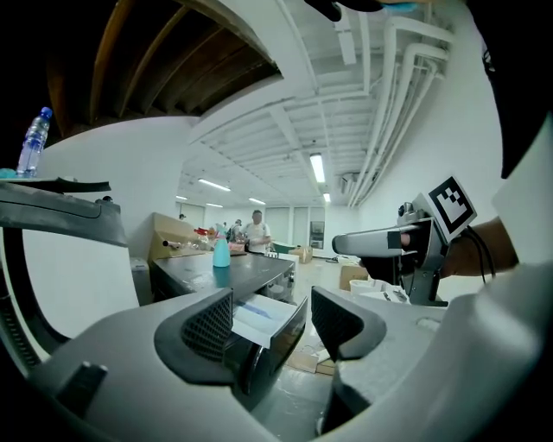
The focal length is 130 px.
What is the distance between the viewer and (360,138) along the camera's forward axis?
1738 mm

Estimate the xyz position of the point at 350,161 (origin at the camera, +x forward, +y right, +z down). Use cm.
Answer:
(247.3, 163.9, -132.5)

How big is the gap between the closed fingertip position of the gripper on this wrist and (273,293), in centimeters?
42.2

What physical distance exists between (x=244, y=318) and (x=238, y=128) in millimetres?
2446

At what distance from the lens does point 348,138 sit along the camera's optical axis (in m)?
1.819

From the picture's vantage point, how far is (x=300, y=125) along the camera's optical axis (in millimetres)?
1750

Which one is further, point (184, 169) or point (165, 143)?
point (184, 169)

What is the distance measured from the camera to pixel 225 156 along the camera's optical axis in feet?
8.978

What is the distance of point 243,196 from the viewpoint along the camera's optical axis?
17.150 ft

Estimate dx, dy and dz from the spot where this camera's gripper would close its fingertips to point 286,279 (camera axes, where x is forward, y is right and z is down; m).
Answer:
(0.492, 0.046, 0.228)

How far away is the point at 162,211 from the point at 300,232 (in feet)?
16.001

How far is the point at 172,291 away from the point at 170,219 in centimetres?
131.3

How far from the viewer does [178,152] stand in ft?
4.478

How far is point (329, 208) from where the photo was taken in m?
5.291

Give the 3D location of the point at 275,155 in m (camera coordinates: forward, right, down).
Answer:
(2.598, -0.001, -1.398)

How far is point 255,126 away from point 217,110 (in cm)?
72.8

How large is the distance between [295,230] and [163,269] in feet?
17.430

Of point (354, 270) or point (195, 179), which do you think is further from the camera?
point (195, 179)

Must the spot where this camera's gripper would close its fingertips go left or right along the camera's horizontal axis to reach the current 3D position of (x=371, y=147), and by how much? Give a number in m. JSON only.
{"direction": "right", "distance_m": 1.339}

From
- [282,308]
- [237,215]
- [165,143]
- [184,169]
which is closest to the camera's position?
[282,308]

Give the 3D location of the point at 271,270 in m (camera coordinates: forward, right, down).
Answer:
(0.569, -0.016, 0.223)

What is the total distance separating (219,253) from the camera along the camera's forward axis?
56.2 cm

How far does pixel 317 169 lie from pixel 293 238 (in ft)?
11.815

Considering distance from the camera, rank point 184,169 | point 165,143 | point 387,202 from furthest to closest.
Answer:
point 184,169 > point 387,202 > point 165,143

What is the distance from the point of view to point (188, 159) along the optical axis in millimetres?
2736

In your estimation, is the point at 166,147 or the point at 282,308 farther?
the point at 166,147

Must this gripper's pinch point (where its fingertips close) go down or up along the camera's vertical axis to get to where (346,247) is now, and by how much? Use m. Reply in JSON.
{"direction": "up", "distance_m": 0.022}
